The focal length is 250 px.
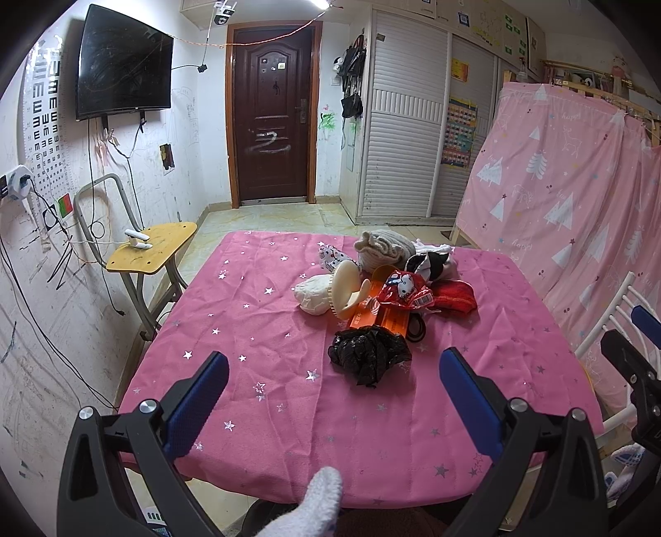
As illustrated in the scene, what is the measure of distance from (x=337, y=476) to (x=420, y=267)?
10.25 inches

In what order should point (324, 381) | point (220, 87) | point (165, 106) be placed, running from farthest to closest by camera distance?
point (220, 87) → point (165, 106) → point (324, 381)

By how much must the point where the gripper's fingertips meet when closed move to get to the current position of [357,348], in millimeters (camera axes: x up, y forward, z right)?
(-24, 88, 22)

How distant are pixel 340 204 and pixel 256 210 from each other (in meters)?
0.900

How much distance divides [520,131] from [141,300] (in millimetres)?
2286

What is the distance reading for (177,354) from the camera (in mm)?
235

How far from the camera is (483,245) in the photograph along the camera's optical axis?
153.5cm

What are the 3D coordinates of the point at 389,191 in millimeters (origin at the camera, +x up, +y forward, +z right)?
(806, 2134, 511)

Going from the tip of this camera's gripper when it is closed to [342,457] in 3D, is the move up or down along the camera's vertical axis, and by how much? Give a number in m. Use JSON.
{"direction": "down", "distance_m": 0.107}

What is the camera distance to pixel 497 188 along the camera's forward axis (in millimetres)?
1367

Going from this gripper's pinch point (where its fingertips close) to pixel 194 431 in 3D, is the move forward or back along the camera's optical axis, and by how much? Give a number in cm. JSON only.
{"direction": "back", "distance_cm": 6.0}

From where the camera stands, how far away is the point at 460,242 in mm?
1849

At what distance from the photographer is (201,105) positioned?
5.844 ft

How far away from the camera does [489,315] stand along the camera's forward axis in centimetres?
31.3

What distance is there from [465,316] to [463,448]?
0.607ft

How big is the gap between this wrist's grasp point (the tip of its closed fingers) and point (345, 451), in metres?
0.113

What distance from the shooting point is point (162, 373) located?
21.2 centimetres

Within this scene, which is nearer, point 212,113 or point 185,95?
point 185,95

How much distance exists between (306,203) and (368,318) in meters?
2.568

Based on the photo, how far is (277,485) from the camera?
145mm

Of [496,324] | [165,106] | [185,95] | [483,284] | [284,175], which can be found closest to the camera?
[496,324]

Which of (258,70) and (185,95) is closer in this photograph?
(185,95)

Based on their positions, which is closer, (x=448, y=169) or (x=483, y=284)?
(x=483, y=284)

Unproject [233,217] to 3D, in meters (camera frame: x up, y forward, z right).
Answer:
(0.631, 2.333, -0.977)

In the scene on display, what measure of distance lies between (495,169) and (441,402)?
177.3cm

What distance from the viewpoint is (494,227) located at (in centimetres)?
143.0

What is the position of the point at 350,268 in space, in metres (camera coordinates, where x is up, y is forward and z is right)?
(0.016, 0.300, 0.022)
